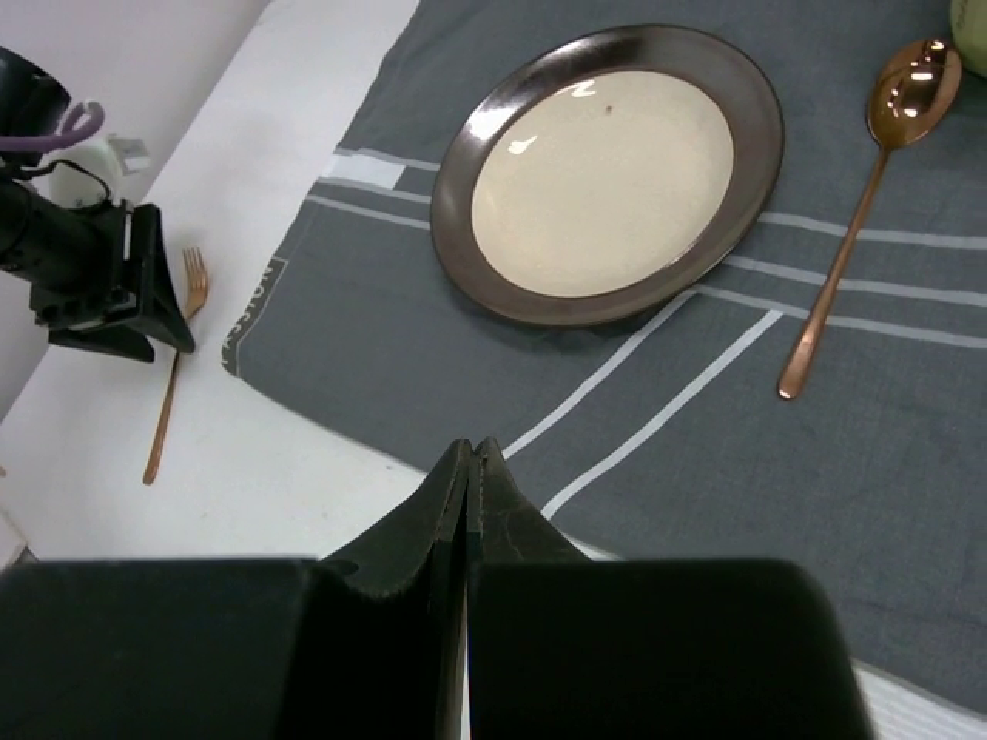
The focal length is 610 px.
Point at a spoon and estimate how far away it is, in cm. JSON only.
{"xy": [913, 93], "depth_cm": 31.5}
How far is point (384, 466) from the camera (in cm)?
39.9
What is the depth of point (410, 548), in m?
0.08
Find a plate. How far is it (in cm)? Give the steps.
Location: (614, 168)
Edges: (452, 278), (761, 72)
Size in pixels = sqrt((761 - 452)^2 + (278 - 72)^2) = 371 px
Physical size: about 21.8 cm
Depth = focal length * physical size / size in pixels = 610 * 21.8 / 371 = 35.8 cm
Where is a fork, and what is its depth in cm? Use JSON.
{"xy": [196, 273], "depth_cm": 55.7}
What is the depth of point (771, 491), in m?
0.29
